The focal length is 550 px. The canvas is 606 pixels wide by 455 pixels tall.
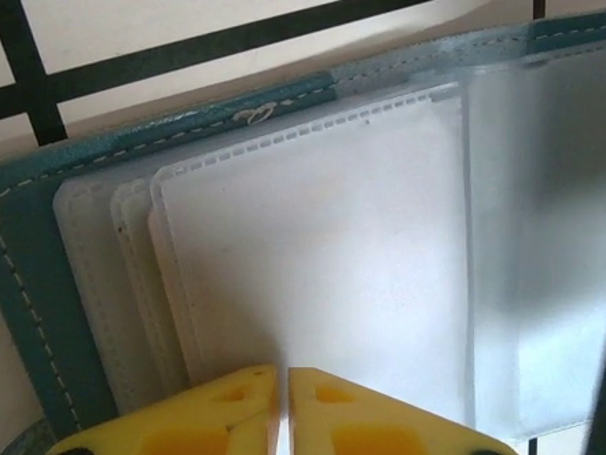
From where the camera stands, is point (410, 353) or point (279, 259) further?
point (410, 353)

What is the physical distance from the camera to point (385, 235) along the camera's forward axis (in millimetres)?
93

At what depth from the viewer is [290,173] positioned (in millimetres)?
81

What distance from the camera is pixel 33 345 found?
7.5 cm

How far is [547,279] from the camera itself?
12.0 centimetres

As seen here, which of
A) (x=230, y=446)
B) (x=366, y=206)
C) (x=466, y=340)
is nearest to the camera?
(x=230, y=446)

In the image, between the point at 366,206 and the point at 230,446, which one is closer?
the point at 230,446

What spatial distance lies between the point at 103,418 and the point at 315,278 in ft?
0.13

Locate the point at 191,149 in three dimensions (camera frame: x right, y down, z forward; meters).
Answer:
(-0.016, -0.011, 0.077)

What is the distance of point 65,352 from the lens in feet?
0.25

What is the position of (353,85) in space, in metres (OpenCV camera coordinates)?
(0.008, -0.024, 0.090)

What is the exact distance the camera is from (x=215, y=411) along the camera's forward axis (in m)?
0.07

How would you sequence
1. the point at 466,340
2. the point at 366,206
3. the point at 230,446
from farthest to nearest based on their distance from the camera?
the point at 466,340
the point at 366,206
the point at 230,446

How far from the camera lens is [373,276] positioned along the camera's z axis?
94mm

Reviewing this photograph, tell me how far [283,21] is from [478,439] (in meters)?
0.07

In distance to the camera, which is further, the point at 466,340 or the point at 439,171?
the point at 466,340

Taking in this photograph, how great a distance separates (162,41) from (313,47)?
26mm

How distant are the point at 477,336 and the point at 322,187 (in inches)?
2.19

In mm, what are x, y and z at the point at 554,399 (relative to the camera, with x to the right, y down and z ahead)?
(62, 42, 140)

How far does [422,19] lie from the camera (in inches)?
3.88

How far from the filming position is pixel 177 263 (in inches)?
3.02

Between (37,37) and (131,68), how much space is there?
0.01 m

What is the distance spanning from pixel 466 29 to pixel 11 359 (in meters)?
0.10
